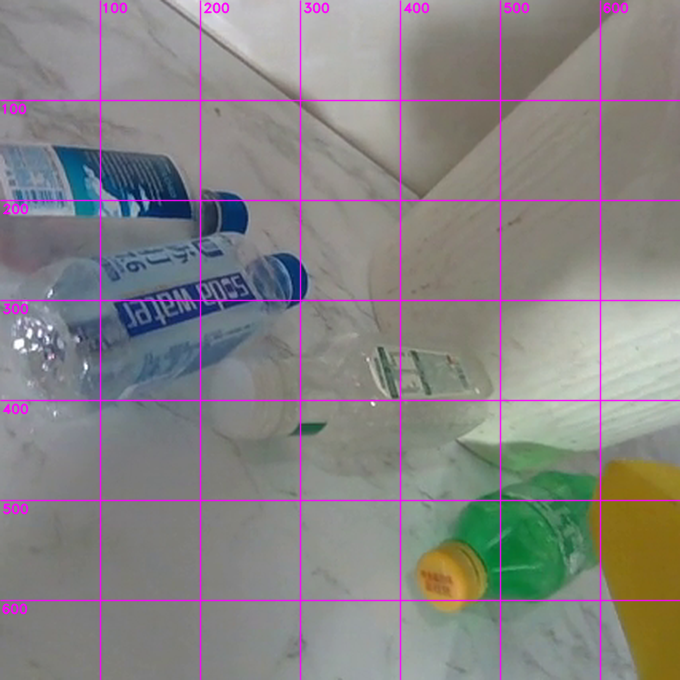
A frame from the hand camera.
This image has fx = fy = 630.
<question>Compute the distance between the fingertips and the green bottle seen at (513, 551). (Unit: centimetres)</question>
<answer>27.9cm.</answer>
